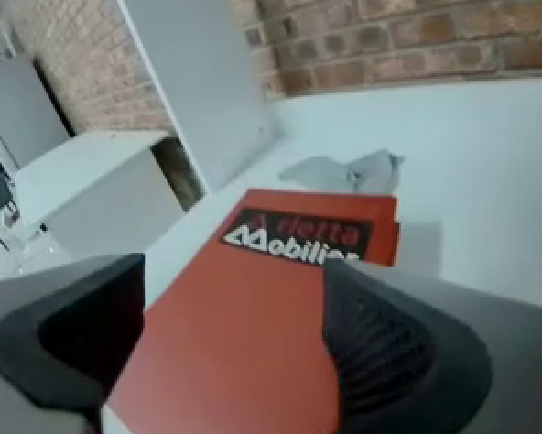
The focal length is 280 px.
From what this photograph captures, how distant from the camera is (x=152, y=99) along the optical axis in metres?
0.949

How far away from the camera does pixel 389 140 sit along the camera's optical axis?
17.98 inches

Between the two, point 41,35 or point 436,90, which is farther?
point 41,35

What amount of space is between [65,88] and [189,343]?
6.928 feet

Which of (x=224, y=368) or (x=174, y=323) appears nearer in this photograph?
(x=224, y=368)

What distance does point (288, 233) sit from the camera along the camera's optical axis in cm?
26.2

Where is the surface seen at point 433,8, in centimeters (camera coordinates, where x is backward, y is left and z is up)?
(-34.6, -28.5, 31.6)

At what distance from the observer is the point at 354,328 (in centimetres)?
8.8

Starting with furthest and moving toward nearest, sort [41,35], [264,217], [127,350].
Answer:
[41,35]
[264,217]
[127,350]

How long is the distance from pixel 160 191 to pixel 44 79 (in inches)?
72.55

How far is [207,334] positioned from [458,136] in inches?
17.18

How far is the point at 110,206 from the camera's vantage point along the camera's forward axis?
0.895 m

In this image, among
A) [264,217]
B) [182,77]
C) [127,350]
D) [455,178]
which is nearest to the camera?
[127,350]

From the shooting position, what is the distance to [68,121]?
6.161 ft

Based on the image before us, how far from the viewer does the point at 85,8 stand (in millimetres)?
772

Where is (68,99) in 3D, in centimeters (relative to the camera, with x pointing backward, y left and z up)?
(-155.8, 146.6, 76.7)

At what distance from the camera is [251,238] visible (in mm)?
272

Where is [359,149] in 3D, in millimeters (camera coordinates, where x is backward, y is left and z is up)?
(-474, -157, 112)

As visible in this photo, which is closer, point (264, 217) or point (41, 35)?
point (264, 217)

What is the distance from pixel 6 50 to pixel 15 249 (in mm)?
2014

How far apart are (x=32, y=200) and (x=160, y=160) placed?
0.605 m

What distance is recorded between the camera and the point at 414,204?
0.347 metres

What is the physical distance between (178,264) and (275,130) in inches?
14.30
